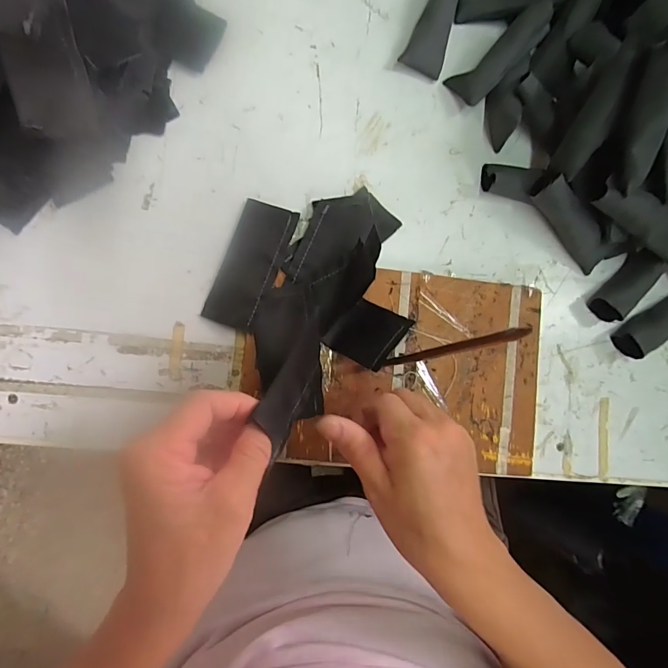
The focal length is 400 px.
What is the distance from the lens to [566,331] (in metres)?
0.391

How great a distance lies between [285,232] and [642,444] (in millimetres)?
408

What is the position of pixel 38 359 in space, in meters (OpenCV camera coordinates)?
(-0.251, 0.022, 0.336)

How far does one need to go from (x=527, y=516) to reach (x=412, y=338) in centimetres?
67.8

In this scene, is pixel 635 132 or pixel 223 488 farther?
pixel 635 132

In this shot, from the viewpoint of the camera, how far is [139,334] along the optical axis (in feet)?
1.141

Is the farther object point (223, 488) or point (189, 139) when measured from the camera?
point (189, 139)

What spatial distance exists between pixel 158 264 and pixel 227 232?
0.224 feet

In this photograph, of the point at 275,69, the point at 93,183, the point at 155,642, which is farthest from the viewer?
the point at 275,69

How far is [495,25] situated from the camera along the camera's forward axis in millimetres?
400

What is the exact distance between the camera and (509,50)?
1.239 ft

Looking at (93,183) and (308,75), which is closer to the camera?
(93,183)

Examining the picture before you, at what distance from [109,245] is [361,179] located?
24.0 cm

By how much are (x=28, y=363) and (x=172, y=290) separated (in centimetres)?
13.2

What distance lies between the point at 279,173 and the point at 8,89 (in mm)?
211

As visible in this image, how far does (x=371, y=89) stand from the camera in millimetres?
392

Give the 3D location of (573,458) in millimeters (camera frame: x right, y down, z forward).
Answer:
(232, 121, 383)

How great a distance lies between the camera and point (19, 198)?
0.337 meters

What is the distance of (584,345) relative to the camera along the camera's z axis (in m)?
0.392

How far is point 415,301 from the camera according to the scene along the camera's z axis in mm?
368

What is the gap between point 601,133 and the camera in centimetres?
33.5

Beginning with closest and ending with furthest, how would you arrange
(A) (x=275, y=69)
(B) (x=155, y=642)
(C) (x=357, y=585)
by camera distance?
(B) (x=155, y=642) < (C) (x=357, y=585) < (A) (x=275, y=69)

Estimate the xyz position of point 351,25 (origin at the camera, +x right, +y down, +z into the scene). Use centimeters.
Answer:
(1.8, -31.1, 39.8)
